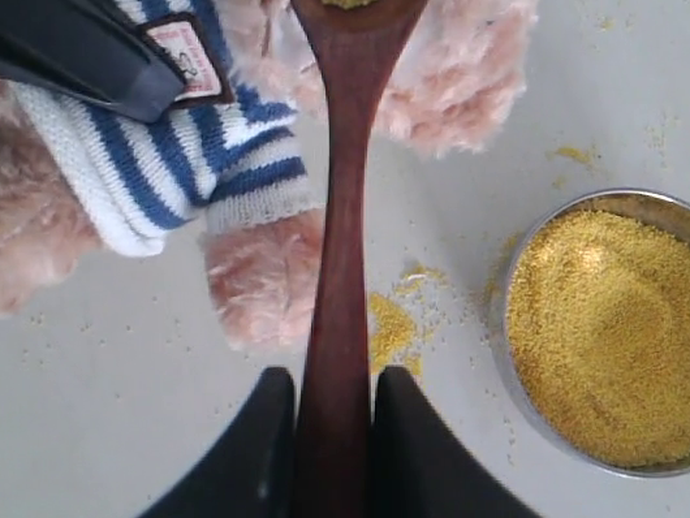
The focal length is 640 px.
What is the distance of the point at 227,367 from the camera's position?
0.356 m

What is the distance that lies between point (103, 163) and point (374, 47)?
0.420 ft

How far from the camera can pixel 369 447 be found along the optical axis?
0.103m

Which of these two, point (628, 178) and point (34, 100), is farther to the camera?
point (628, 178)

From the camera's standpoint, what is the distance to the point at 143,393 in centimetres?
34.8

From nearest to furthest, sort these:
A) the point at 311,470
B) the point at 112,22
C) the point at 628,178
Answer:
the point at 311,470
the point at 112,22
the point at 628,178

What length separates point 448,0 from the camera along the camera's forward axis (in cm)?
19.9

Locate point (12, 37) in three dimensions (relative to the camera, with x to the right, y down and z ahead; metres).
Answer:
(-0.084, -0.056, 0.162)

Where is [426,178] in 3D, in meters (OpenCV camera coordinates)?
(0.049, -0.049, 0.389)

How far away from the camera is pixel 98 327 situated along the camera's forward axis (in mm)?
350

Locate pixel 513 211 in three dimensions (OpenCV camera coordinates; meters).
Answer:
(0.103, -0.029, 0.392)

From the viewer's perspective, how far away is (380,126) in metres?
0.255

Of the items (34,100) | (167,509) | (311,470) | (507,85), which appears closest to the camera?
(167,509)

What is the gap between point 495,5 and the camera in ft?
0.688

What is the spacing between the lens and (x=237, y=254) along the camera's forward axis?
0.219 m

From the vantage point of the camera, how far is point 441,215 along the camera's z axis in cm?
38.6

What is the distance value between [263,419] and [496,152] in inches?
13.10

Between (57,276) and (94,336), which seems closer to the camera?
(57,276)

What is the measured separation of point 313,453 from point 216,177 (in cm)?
14.8

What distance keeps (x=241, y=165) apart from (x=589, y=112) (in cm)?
27.0

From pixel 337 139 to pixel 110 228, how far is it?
0.446 ft

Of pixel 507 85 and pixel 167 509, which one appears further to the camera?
pixel 507 85

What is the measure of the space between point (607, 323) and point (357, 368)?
286 millimetres
